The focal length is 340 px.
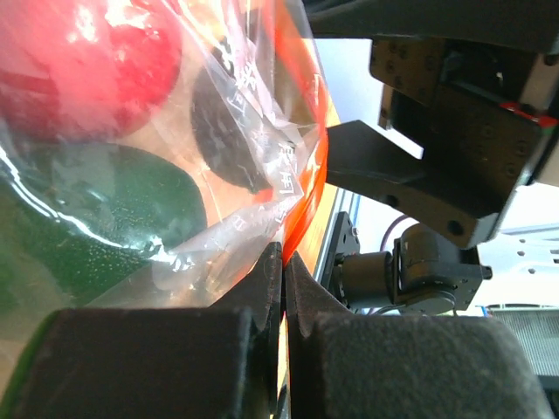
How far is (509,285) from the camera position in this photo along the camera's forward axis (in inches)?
11.88

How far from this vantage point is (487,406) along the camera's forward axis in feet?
0.10

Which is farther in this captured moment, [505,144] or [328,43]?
[328,43]

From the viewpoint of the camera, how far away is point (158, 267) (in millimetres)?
138

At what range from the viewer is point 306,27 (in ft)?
0.43

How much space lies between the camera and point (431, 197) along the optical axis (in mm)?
153

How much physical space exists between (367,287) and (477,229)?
22.8 centimetres

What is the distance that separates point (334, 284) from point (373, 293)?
4.2 cm

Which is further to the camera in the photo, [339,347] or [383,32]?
[383,32]

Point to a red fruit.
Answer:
(88, 52)

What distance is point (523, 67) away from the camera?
0.13 metres

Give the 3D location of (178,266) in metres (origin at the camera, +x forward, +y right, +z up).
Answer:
(0.143, -0.045, -0.023)

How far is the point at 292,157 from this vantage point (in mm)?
162

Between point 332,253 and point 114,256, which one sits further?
point 332,253

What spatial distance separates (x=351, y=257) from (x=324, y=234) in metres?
0.04

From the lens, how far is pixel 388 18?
11.9cm

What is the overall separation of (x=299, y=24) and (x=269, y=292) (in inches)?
3.99

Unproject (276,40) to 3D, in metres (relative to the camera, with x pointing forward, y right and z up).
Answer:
(0.134, -0.003, 0.068)
